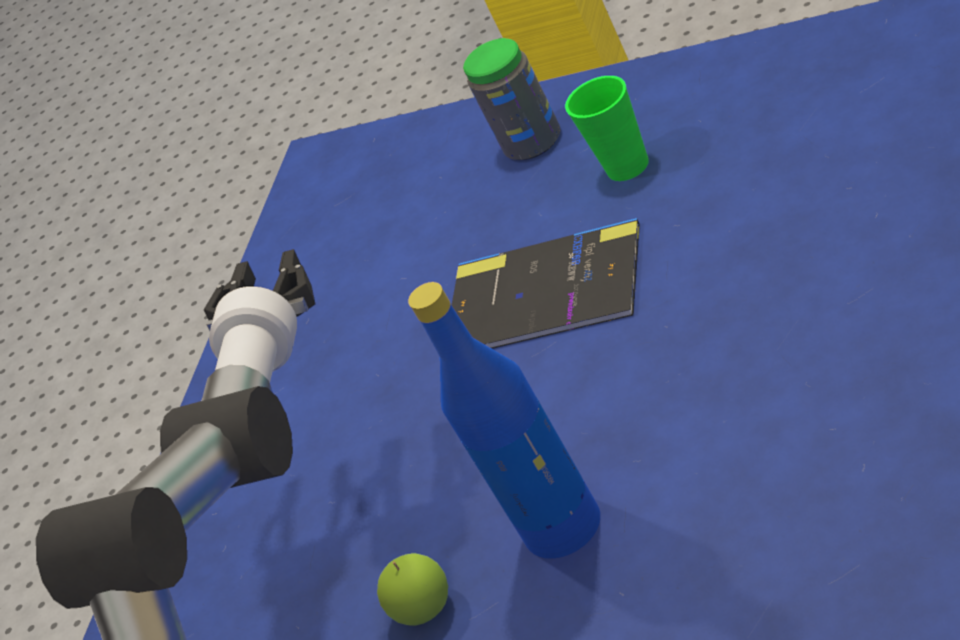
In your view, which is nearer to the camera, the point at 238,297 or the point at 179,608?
the point at 238,297

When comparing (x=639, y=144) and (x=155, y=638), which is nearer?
(x=155, y=638)

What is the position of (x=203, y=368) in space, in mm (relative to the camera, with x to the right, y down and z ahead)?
(-320, 56, 2014)

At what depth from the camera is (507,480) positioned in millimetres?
1506

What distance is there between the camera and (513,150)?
203.6 centimetres

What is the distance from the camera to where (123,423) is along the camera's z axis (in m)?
3.570

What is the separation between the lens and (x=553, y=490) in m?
1.522

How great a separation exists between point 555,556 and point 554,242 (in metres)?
0.441

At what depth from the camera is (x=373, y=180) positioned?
7.066ft

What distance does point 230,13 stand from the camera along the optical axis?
475.1cm

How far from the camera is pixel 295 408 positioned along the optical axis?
188.8 centimetres

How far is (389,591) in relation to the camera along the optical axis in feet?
5.086

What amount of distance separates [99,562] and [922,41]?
108.8cm

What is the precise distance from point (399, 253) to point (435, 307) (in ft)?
2.018

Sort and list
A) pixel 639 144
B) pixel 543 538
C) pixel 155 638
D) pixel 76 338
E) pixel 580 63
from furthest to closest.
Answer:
pixel 76 338 > pixel 580 63 > pixel 639 144 > pixel 543 538 > pixel 155 638

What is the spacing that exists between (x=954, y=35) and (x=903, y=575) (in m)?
0.723

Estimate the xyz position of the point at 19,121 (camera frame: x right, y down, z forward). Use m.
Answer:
(-1.273, -0.549, 4.811)
